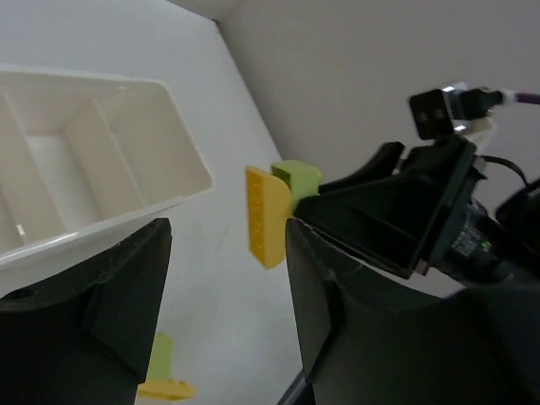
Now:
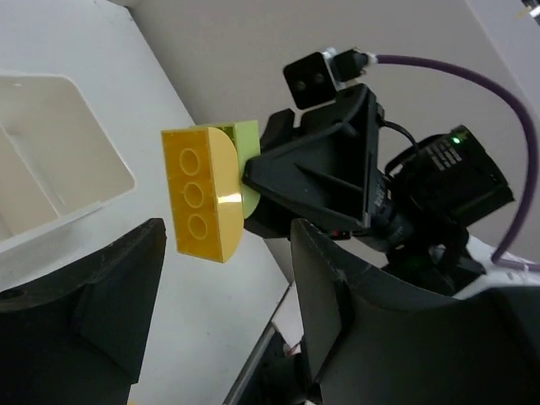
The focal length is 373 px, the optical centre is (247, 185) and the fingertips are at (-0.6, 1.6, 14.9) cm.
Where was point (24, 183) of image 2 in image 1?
[119, 174]
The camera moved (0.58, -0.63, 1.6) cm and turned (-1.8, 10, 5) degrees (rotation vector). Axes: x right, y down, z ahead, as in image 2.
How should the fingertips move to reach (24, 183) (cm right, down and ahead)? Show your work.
Match in image 1: (119, 174)
Lens distortion: small, but there's too little parallax to triangulate reliably
Depth ≈ 32.0 cm
Right of the camera ≈ -19.4 cm
Down from the camera ≈ -0.2 cm
Offset = (right, down, depth) - fingertips = (-19.4, -0.2, 32.0) - (-0.6, 1.6, 14.9) = (-18.8, -1.8, 17.1) cm
Would the fingertips close on that exact spot? no
